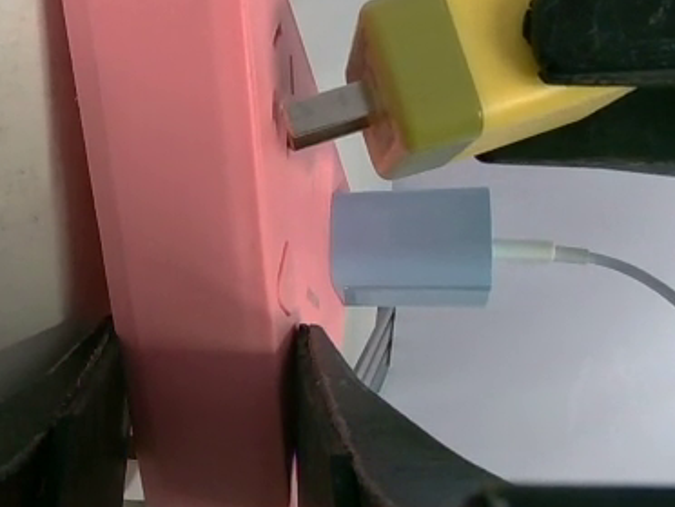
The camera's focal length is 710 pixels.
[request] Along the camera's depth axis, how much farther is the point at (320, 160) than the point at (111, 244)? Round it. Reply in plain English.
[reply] The distance from the camera to the point at (320, 160) minus the distance to the point at (111, 244) comes out to 6 centimetres.
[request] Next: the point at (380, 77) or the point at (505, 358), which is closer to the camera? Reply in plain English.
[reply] In the depth comparison of the point at (380, 77) and the point at (505, 358), the closer one is the point at (380, 77).
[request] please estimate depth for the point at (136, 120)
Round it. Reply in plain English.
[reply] The distance between the lens and the point at (136, 120) is 11 centimetres.
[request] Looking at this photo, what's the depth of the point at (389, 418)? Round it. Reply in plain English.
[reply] From the viewpoint of this photo, the point at (389, 418) is 9 centimetres away.
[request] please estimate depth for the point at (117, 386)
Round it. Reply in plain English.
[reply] In camera coordinates, the point at (117, 386) has a depth of 12 centimetres.
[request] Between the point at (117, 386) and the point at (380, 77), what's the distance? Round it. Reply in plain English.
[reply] distance from the point at (117, 386) to the point at (380, 77) is roughly 7 centimetres
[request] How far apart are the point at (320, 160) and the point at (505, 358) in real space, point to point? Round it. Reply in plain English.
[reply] The point at (505, 358) lies at a distance from the point at (320, 160) of about 52 centimetres.
